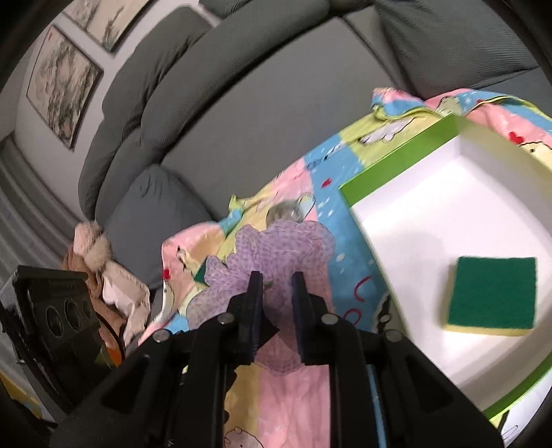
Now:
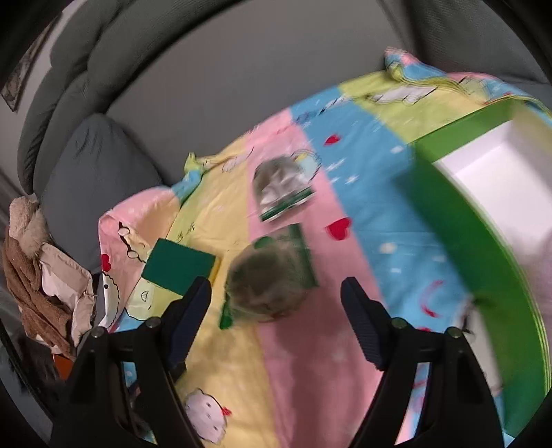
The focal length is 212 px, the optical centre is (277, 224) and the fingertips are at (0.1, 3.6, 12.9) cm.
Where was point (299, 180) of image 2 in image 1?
[292, 217]
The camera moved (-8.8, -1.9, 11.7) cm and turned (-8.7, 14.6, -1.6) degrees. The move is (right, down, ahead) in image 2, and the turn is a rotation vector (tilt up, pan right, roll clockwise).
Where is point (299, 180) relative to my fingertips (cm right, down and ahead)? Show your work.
Same point in image 1: (292, 217)
Lens distortion: small
With the camera's turn undone = (292, 217) rotated by (8.7, -14.6, 1.6) degrees = (238, 184)
Disparity in x = 238 − 299 = -61 px
Pixels from centre = 238 − 277 = -39 px
Depth = (focal length × move right − pixels from centre × move ahead) / disparity = (212 × (-8.8) − (-39) × 11.7) / (-61) = (-1865.6 − (-456.3)) / (-61) = -1409.3 / (-61) = 23.1 cm
Right of the camera = (x − centre x) × depth / focal length = (299 − 277) × 23.1 / 212 = 2.4 cm
Down from the camera = (y − centre y) × depth / focal length = (180 − 224) × 23.1 / 212 = -4.8 cm
From the fingertips = (right, down, depth) − fingertips = (2.4, -4.8, 23.1) − (0.1, 3.6, 12.9) = (2.3, -8.4, 10.2) cm
Would closing now pinch that exact spot? no
